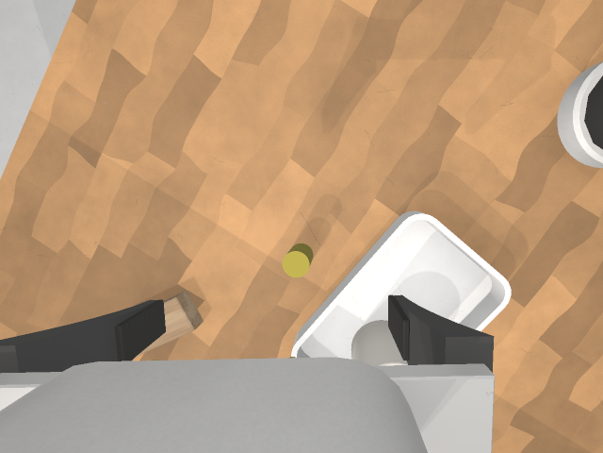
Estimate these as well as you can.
Measure the block near [177, 319] to the cylinder near [298, 260], straight line. (in centimetres) -> 13.2
Between the cylinder near [298, 260] and the block near [177, 319], what's closest to the camera? -> cylinder
Point [330, 350] — depth, in centimetres? -> 28.5
Tell me how far it is between the tray near [409, 275] and point [330, 350]. (in centimetres) -> 10.9
Say whether point [403, 2] sits closer to the lens than point [186, 285] does. -> Yes.
Which sits closer to the camera, point [421, 107] or point [177, 196], in this frame? -> point [421, 107]
Next: depth of point [132, 275] minus depth of the tray near [409, 275]. (in centimetres) -> 4.3
